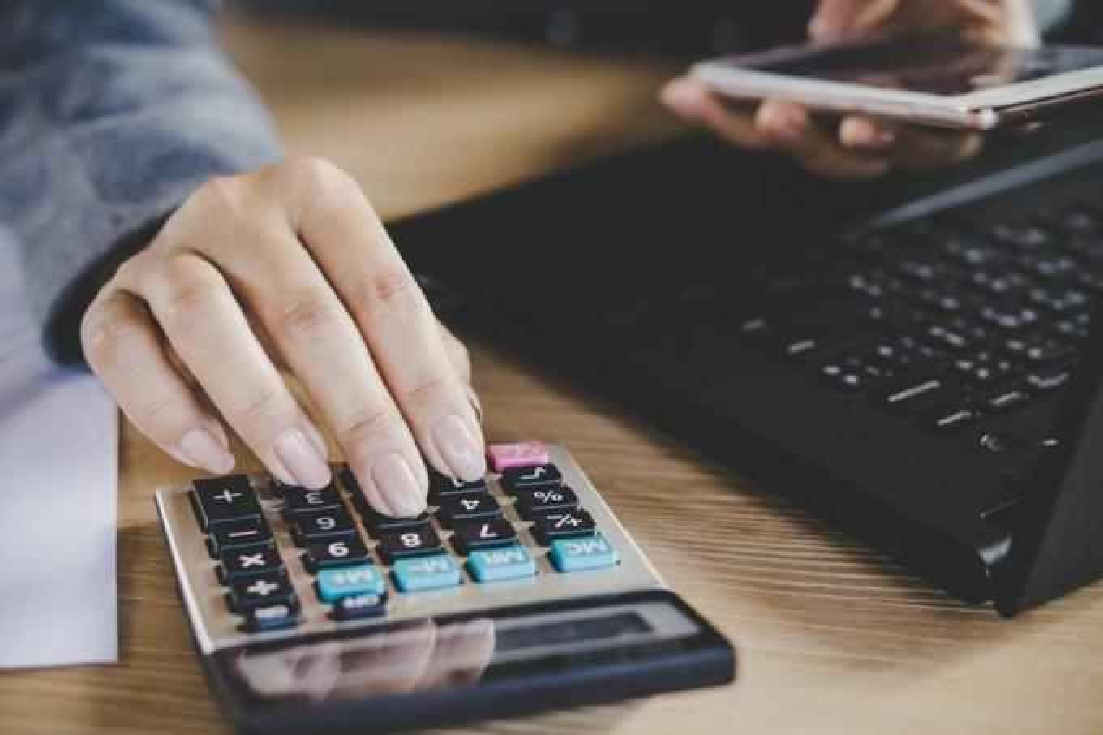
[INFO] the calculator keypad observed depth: 17.0 inches
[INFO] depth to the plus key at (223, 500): 17.5 inches
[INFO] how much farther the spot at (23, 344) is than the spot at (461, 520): 5.3 inches
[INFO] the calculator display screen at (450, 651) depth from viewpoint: 15.7 inches
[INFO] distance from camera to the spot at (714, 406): 19.5 inches
